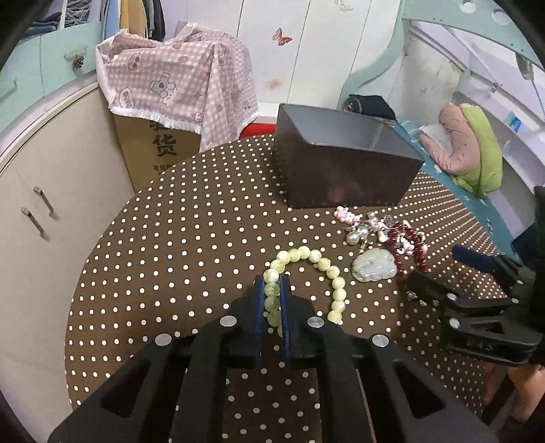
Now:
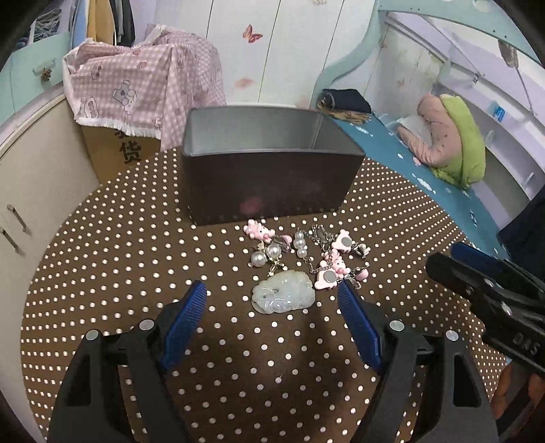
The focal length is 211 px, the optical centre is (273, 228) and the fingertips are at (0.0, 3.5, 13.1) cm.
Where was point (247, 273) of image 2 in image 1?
[344, 249]
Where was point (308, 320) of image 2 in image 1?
[392, 288]
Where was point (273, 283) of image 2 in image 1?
[367, 257]
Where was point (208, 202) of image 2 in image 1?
[305, 188]
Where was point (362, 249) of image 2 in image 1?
[421, 235]
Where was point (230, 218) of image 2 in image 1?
[319, 204]
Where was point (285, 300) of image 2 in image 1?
[378, 270]
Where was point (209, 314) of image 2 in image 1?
[320, 284]
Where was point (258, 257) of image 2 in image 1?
[353, 236]
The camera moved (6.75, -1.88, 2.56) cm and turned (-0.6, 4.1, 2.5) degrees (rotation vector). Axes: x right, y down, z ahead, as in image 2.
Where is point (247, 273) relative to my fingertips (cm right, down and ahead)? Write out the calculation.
Match in image 1: (344, 249)
Lens distortion: small
Corrected for the turn = (344, 249) rotated by (0.6, -4.1, -2.5) degrees = (328, 244)
Shift in x = 328 - 247 = 81 px
Pixels from centre = 328 - 273 = 55 px
Depth = (focal length * move right - pixels from centre * move ahead) / shift = (211 * 6.75 - 55 * 2.56) / 81 = (1424.25 - 140.8) / 81 = 1283.45 / 81 = 15.8 cm
Right of the camera = (x - centre x) * depth / focal length = (247 - 273) * 15.8 / 211 = -1.9 cm
Down from the camera = (y - centre y) * depth / focal length = (273 - 228) * 15.8 / 211 = 3.4 cm
From the fingertips = (right, down, depth) - fingertips = (-1.9, 3.4, 15.8) - (0.0, 3.5, 13.1) = (-1.9, -0.1, 2.7) cm
Between the fingers? no
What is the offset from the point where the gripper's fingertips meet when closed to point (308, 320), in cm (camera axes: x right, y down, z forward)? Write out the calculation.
Match in image 1: (392, 288)
Lens distortion: too large to triangulate
Estimated depth: about 13.4 cm
Right of the camera: about 2.4 cm
Down from the camera: about 6.3 cm
From the fingertips = (right, down, depth) - fingertips = (2.4, 6.3, 13.4) - (0.0, 3.5, 13.1) = (2.4, 2.8, 0.3) cm
Between the fingers? no
